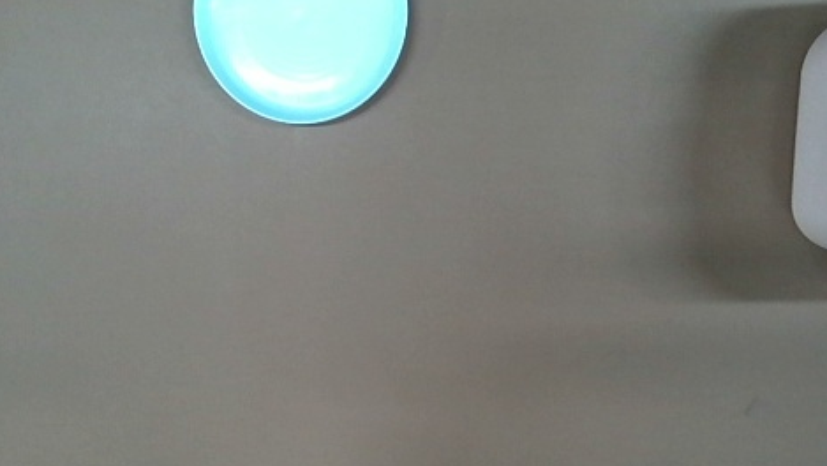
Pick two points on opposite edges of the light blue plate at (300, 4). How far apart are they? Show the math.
True span ≈ 18.3 cm
Opposite edges: (194, 10), (406, 10)
Span in the image = 406 - 194 = 212 px
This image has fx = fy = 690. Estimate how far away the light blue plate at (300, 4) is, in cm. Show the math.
Depth = focal length × true span / span in the image = 690 × 18.3 / 212 = 59.6 cm
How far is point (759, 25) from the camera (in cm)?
58.6
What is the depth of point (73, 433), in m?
0.685
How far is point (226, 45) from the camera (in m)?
0.599
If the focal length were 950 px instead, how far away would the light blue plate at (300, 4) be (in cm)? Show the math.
Depth = focal length × true span / span in the image = 950 × 18.3 / 212 = 82.0 cm
